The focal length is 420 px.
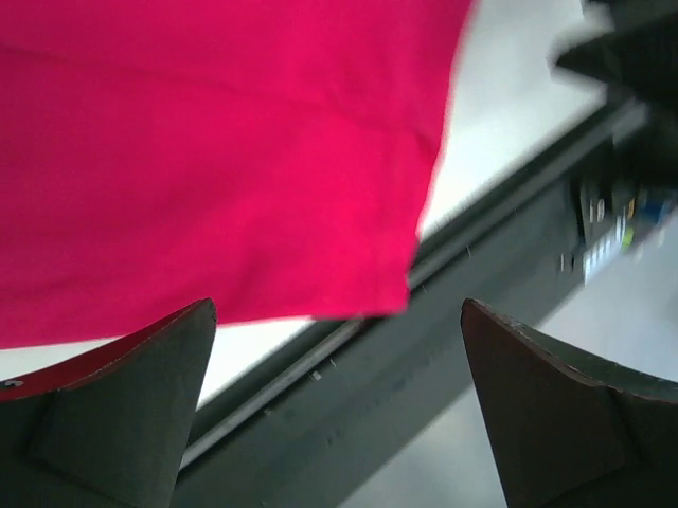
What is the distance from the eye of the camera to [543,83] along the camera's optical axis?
302 mm

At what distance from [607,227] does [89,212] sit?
435 mm

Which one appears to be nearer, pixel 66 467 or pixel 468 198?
pixel 66 467

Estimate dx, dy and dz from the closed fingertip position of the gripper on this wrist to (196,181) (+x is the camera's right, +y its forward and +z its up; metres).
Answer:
(-0.067, 0.055, 0.059)

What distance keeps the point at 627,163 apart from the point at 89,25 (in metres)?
0.433

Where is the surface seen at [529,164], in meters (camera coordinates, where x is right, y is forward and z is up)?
(0.155, 0.327, 0.081)

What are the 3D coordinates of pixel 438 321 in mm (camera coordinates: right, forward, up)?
(82, 331, -45)

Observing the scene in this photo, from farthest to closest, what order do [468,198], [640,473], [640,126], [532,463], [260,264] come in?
[640,126], [468,198], [260,264], [532,463], [640,473]

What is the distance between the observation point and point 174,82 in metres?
0.183

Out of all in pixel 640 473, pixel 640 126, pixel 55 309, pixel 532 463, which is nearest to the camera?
pixel 640 473

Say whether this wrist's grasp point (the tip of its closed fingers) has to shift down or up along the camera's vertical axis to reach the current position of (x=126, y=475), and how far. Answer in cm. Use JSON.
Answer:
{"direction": "down", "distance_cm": 2.8}

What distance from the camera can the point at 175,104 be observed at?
0.612 ft

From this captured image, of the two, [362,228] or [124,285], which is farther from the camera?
[362,228]

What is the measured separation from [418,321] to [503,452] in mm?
211

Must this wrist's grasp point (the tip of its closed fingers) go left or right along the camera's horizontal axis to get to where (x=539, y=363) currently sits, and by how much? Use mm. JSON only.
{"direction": "right", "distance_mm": 46}

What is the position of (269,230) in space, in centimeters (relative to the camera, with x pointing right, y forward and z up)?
(-3.7, 23.4, 2.0)

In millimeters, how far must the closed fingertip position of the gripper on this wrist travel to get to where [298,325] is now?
126

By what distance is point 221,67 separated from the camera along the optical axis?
191mm

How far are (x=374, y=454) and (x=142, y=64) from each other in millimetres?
316

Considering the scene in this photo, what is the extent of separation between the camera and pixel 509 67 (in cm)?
28.0

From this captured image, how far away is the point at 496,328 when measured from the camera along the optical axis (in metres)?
0.115

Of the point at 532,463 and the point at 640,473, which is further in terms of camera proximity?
the point at 532,463

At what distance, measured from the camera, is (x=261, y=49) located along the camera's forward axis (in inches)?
7.74

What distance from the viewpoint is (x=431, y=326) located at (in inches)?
12.95

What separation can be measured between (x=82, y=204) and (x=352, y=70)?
0.493 ft

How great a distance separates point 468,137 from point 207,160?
0.181 meters

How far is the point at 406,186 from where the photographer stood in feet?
0.893
